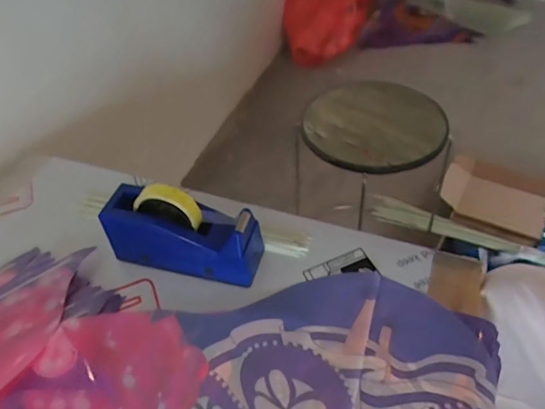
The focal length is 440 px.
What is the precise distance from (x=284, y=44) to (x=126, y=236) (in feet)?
5.825

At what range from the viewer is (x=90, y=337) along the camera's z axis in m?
0.534

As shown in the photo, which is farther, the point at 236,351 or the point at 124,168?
the point at 124,168

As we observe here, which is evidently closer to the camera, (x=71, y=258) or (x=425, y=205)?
(x=71, y=258)

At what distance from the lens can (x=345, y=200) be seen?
1383 millimetres

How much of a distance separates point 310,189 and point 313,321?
86.8 centimetres

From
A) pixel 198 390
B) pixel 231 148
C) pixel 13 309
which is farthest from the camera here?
pixel 231 148

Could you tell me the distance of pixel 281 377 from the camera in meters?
0.509

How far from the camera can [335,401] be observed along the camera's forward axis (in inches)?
18.89

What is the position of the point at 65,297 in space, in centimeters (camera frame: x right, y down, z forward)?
(-26.8, 12.0, 57.6)

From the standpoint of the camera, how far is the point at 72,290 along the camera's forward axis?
591 mm

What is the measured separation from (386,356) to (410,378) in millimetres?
34

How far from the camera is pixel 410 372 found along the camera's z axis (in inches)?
19.81

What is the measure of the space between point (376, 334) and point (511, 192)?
1295mm

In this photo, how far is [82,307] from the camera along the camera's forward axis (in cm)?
56.7

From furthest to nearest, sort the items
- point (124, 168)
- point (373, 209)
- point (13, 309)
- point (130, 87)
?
point (124, 168), point (130, 87), point (373, 209), point (13, 309)

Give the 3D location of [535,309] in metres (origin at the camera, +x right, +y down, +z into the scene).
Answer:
(0.314, 0.125, 0.530)

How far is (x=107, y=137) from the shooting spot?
2058mm

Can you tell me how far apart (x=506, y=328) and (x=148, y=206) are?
47.3 cm

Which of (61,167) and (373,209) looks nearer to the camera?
(61,167)

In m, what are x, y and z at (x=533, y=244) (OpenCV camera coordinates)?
(0.665, 0.102, 1.130)

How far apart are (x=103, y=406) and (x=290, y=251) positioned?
0.300 m

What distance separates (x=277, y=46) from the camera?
2.115 meters
